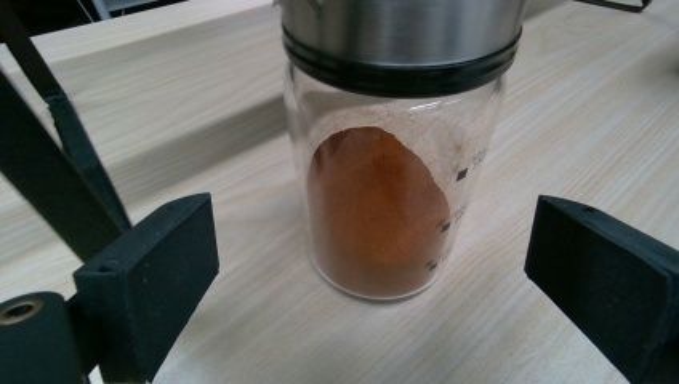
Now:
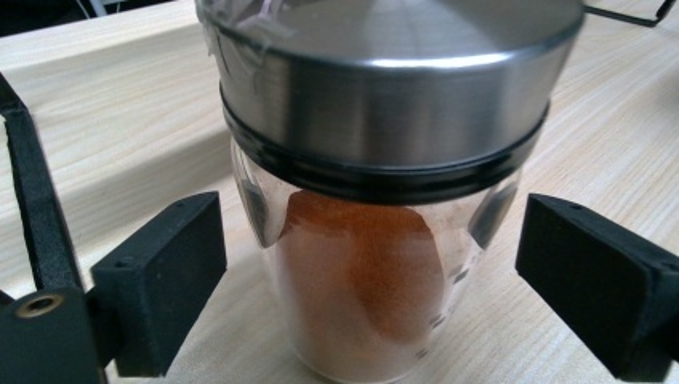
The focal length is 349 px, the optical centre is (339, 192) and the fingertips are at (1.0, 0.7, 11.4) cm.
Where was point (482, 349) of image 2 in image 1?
[483, 274]
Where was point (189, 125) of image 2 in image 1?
[215, 106]
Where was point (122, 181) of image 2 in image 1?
[160, 153]
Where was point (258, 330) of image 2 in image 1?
[291, 264]
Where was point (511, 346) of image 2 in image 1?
[507, 271]
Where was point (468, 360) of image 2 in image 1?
[471, 282]
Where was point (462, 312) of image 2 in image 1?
[465, 247]
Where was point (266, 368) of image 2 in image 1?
[299, 292]
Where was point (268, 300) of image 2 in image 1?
[300, 238]
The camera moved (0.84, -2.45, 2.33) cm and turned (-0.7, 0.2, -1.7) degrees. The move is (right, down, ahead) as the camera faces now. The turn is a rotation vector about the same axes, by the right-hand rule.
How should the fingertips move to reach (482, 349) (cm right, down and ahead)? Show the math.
Same point in image 1: (483, 274)
Lens distortion: small
With the camera's turn undone = (483, 274) rotated by (0.7, -0.2, 1.7) degrees = (479, 274)
Shift in y = 274 - 349 = -75 px
Pixels from centre = 274 - 192 = 82 px
Depth = (focal length · move down - pixels from centre · move ahead) / shift = (349 · (-2.45) - 82 · 2.33) / (-75) = (-855.05 - 191.06) / (-75) = -1046.11 / (-75) = 13.9 cm
Right of the camera = (x - centre x) · depth / focal length = (482 - 339) · 13.9 / 349 = 5.7 cm
Down from the camera = (y - centre y) · depth / focal length = (349 - 192) · 13.9 / 349 = 6.3 cm
Offset = (right, down, depth) - fingertips = (5.7, 6.3, 13.9) - (1.0, 0.7, 11.4) = (4.7, 5.6, 2.5) cm
Between the fingers? no
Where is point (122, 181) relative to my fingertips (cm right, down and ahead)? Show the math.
Same point in image 1: (160, 153)
Lens distortion: small
With the camera's turn undone = (160, 153) rotated by (0.7, -0.2, 1.7) degrees = (159, 143)
Shift in y = 143 - 181 = -38 px
Pixels from centre = 143 - 192 = -49 px
Depth = (focal length · move down - pixels from centre · move ahead) / shift = (349 · (-2.45) - (-49) · 2.33) / (-38) = (-855.05 - (-114.17)) / (-38) = -740.88 / (-38) = 19.5 cm
Right of the camera ≈ -12.3 cm
Down from the camera ≈ -0.6 cm
Offset = (right, down, depth) - fingertips = (-12.3, -0.6, 19.5) - (1.0, 0.7, 11.4) = (-13.3, -1.3, 8.1) cm
Between the fingers? no
